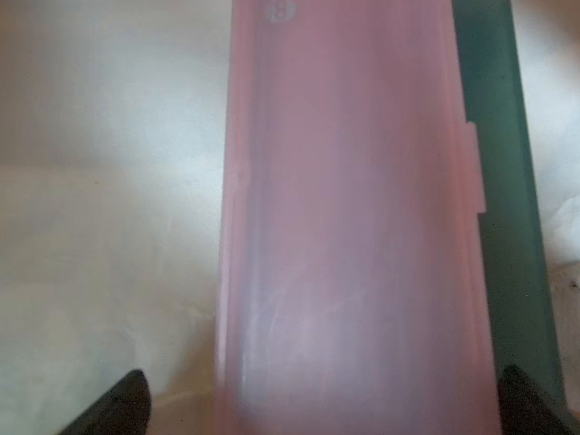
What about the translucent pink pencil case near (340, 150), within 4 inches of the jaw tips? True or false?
true
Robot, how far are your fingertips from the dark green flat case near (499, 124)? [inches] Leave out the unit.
3.7
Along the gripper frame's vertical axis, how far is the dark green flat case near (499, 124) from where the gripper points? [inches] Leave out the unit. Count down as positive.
-2.0
